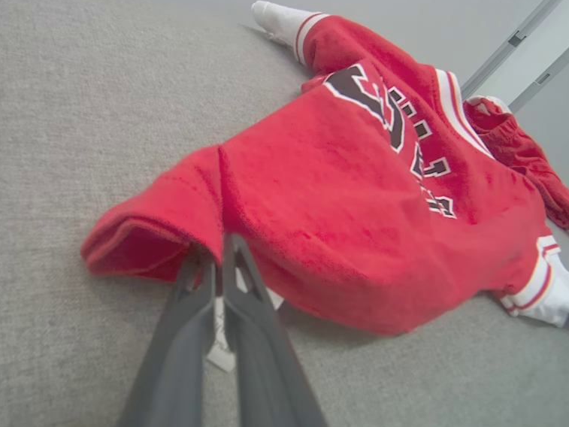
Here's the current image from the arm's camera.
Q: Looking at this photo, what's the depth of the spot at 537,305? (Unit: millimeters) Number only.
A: 245
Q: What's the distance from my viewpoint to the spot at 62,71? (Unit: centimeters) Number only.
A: 16.4
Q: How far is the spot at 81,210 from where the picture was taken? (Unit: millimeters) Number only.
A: 123
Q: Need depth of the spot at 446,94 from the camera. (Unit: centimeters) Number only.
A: 32.3
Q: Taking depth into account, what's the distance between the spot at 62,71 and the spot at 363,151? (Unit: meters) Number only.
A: 0.148
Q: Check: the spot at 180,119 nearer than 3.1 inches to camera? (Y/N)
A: N
